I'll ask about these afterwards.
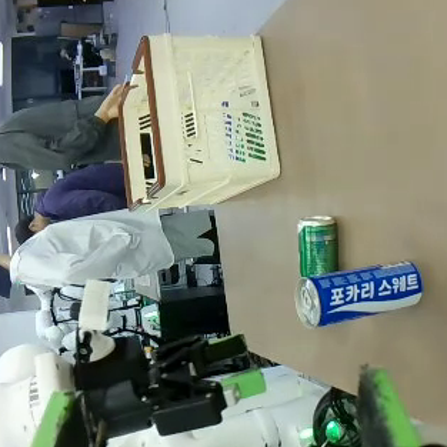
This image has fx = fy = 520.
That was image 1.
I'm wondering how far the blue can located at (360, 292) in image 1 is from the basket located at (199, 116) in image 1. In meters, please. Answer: 0.421 m.
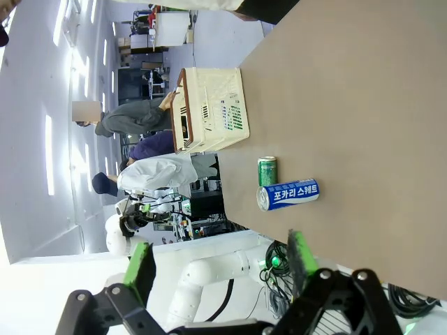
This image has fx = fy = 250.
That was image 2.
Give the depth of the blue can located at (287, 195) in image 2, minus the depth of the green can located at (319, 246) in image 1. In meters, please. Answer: -0.166 m.
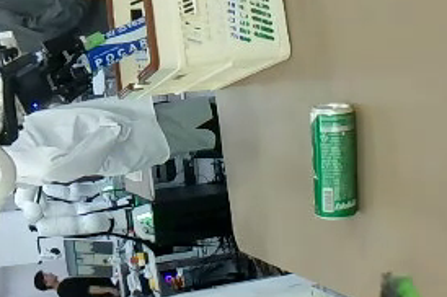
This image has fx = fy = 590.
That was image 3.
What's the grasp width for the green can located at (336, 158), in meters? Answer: 0.051 m.
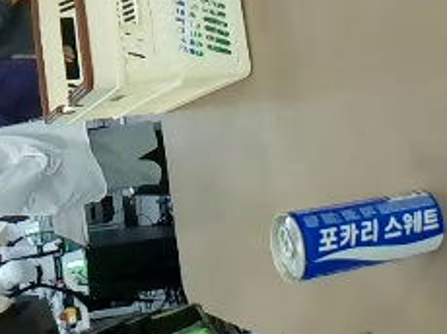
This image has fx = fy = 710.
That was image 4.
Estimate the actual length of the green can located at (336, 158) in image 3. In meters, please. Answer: 0.135 m.
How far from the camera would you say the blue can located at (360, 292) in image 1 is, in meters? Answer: 0.504 m.
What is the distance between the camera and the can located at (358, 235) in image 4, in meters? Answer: 0.502 m.
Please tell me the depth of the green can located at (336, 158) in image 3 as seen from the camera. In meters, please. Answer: 0.671 m.
